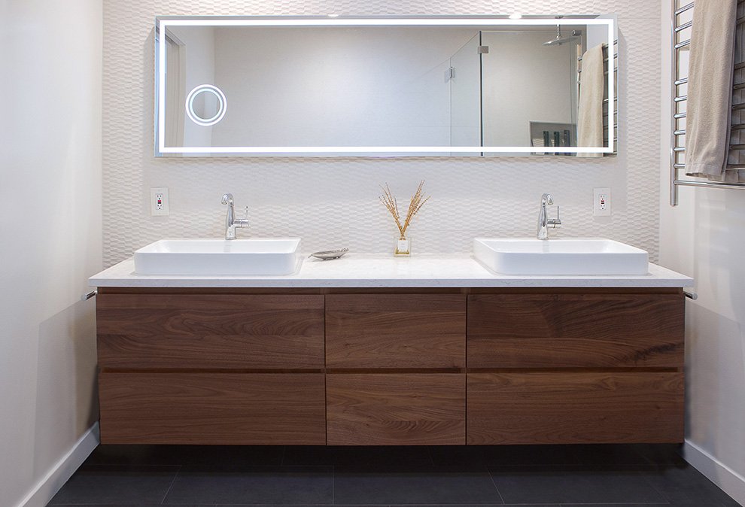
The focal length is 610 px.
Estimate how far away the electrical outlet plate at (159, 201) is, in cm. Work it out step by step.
Edge pixels: (159, 187), (160, 216)
Real span ≈ 11.8 cm
Span in the image = √((160 − 159)² + (216 − 187)²) = 29 px
Distance from the camera = focal length × real span ÷ span in the image = 610 × 11.8 ÷ 29 = 248.2 cm
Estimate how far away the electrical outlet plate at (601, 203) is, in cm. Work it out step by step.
Edge pixels: (601, 187), (602, 216)
Real span ≈ 11.9 cm
Span in the image = √((602 − 601)² + (216 − 187)²) = 29 px
Distance from the camera = focal length × real span ÷ span in the image = 610 × 11.9 ÷ 29 = 250.3 cm
